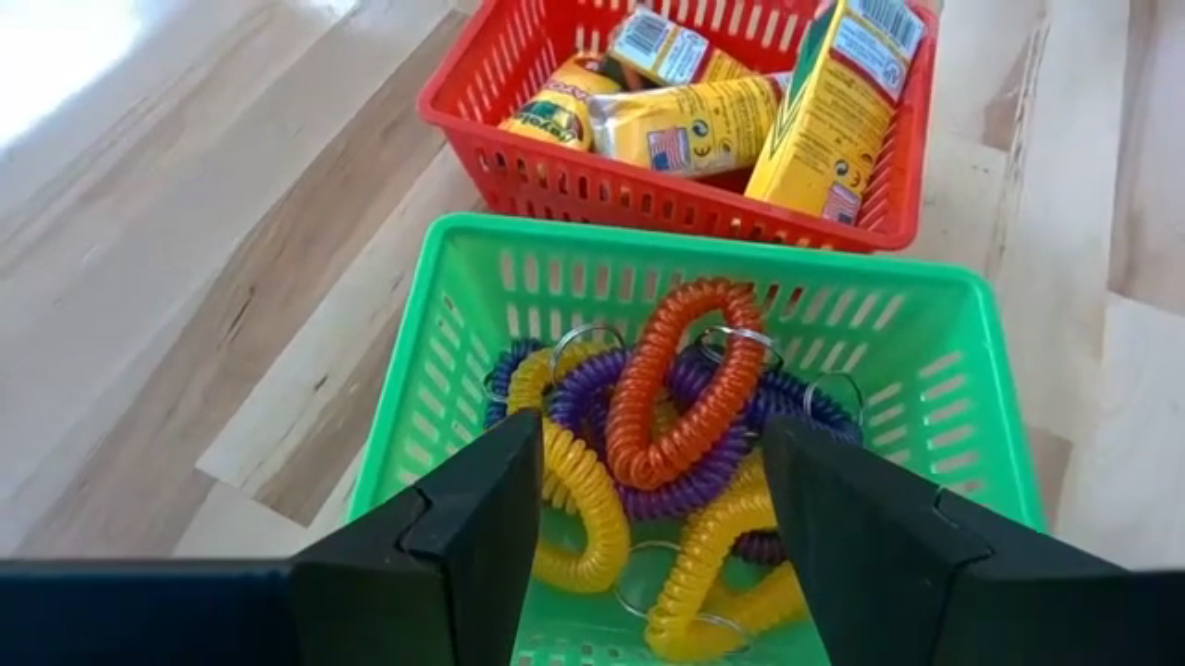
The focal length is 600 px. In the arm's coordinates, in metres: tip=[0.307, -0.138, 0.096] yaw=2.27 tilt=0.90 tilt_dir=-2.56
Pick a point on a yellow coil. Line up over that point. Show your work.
Yellow coil: pixel (582, 572)
Where the gripper would land: (610, 509)
Error right in the picture ≈ -0.005 m
Error up in the picture ≈ -0.013 m
Picture right, in the arm's axes = (cos(yaw), sin(yaw)) = (cos(2.27), sin(2.27)) = (-0.644, 0.765)
Picture up, in the arm's axes = (-sin(yaw), cos(yaw)) = (-0.765, -0.644)
Move = error right × picture right + error up × picture up = -0.005 × (-0.644, 0.765) + (-0.013) × (-0.765, -0.644) = (0.013, 0.005) m
Goal = tip + move = (0.307, -0.138) + (0.013, 0.005) = (0.320, -0.133) m
Distance to move = √(0.013² + 0.005²) = 0.014 m
Lined up to begin with (within 0.02 m)? 0.014 < 0.02, so yes
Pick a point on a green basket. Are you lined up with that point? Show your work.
Green basket: pixel (874, 317)
Where the gripper would land: (610, 509)
Error right in the picture ≈ 0.077 m
Error up in the picture ≈ 0.056 m
Picture right, in the arm's axes = (cos(yaw), sin(yaw)) = (cos(2.27), sin(2.27)) = (-0.644, 0.765)
Picture up, in the arm's axes = (-sin(yaw), cos(yaw)) = (-0.765, -0.644)
Move = error right × picture right + error up × picture up = 0.077 × (-0.644, 0.765) + 0.056 × (-0.765, -0.644) = (-0.092, 0.023) m
Goal = tip + move = (0.307, -0.138) + (-0.092, 0.023) = (0.215, -0.115) m
Distance to move = √((-0.092)² + 0.023²) = 0.095 m
Lined up (within 0.02 m)? 0.095 ≥ 0.02, so no
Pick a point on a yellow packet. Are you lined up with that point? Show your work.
Yellow packet: pixel (548, 119)
Where the gripper would land: (610, 509)
Error right in the picture ≈ -0.022 m
Error up in the picture ≈ 0.127 m
Picture right, in the arm's axes = (cos(yaw), sin(yaw)) = (cos(2.27), sin(2.27)) = (-0.644, 0.765)
Picture up, in the arm's axes = (-sin(yaw), cos(yaw)) = (-0.765, -0.644)
Move = error right × picture right + error up × picture up = -0.022 × (-0.644, 0.765) + 0.127 × (-0.765, -0.644) = (-0.083, -0.099) m
Goal = tip + move = (0.307, -0.138) + (-0.083, -0.099) = (0.224, -0.237) m
Distance to move = √((-0.083)² + (-0.099)²) = 0.129 m
Lined up (within 0.02 m)? 0.129 ≥ 0.02, so no
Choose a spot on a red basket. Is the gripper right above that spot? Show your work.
Red basket: pixel (541, 178)
Where the gripper would land: (610, 509)
Error right in the picture ≈ -0.023 m
Error up in the picture ≈ 0.107 m
Picture right, in the arm's axes = (cos(yaw), sin(yaw)) = (cos(2.27), sin(2.27)) = (-0.644, 0.765)
Picture up, in the arm's axes = (-sin(yaw), cos(yaw)) = (-0.765, -0.644)
Move = error right × picture right + error up × picture up = -0.023 × (-0.644, 0.765) + 0.107 × (-0.765, -0.644) = (-0.067, -0.087) m
Goal = tip + move = (0.307, -0.138) + (-0.067, -0.087) = (0.240, -0.225) m
Distance to move = √((-0.067)² + (-0.087)²) = 0.110 m
Lined up (within 0.02 m)? 0.110 ≥ 0.02, so no
